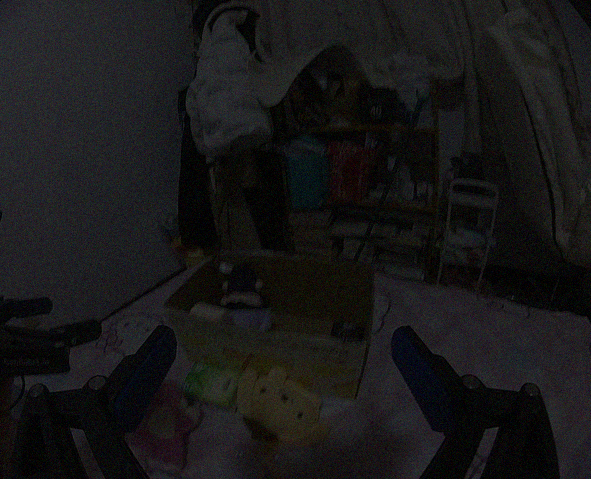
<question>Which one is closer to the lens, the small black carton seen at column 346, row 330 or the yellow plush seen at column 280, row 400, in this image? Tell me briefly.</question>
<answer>It looks like the yellow plush is nearer.</answer>
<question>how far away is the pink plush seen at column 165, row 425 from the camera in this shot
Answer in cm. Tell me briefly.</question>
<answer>Approximately 19.7 centimetres.</answer>
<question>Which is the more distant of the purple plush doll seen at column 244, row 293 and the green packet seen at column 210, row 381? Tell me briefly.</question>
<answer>The purple plush doll is the farther one.</answer>
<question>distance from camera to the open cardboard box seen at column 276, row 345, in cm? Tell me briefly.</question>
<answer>Roughly 23.9 centimetres from the viewpoint.</answer>
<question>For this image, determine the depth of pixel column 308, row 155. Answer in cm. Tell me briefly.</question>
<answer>Depth: 102.5 centimetres.</answer>
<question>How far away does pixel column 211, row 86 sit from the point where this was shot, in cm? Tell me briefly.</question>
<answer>Depth: 80.6 centimetres.</answer>
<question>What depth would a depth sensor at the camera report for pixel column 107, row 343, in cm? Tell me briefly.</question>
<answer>That's 35.8 centimetres.</answer>
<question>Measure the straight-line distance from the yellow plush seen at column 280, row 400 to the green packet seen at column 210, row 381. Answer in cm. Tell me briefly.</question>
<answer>The distance is about 10.1 centimetres.</answer>
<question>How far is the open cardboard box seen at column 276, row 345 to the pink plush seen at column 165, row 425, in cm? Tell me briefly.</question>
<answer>It comes to 16.3 centimetres.</answer>
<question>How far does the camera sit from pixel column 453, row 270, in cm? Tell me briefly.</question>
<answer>About 103.1 centimetres from the camera.</answer>
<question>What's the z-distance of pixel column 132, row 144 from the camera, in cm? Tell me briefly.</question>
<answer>Pixel column 132, row 144 sits about 101.5 centimetres away.</answer>
